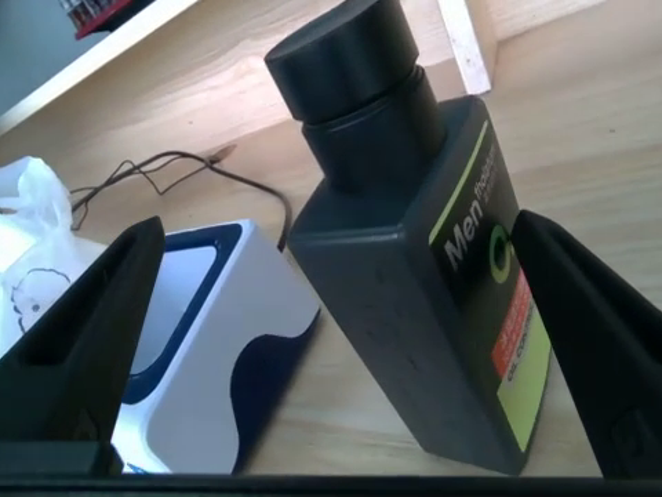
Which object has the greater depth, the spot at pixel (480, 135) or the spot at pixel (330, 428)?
the spot at pixel (330, 428)

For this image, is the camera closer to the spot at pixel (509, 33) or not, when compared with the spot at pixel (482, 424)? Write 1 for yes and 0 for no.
0

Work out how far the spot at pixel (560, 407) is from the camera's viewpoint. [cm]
15.0 cm

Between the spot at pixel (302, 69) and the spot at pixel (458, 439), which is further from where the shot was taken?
the spot at pixel (458, 439)

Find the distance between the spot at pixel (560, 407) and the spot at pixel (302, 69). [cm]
13.4 cm

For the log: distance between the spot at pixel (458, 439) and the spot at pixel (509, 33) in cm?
37.3 cm

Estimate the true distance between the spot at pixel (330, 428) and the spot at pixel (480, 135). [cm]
12.8 cm

